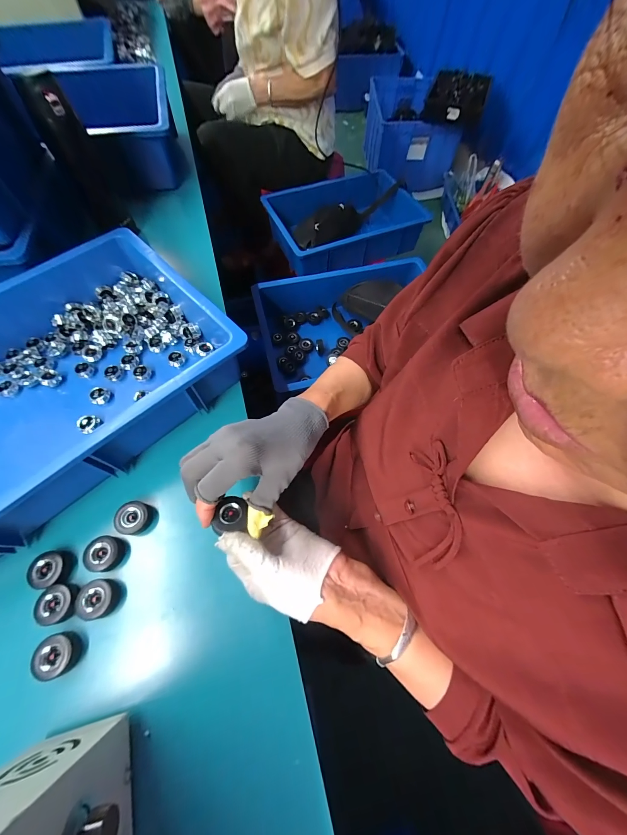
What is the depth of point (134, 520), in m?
0.35
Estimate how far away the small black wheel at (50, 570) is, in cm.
33.9
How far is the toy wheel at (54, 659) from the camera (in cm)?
30.5
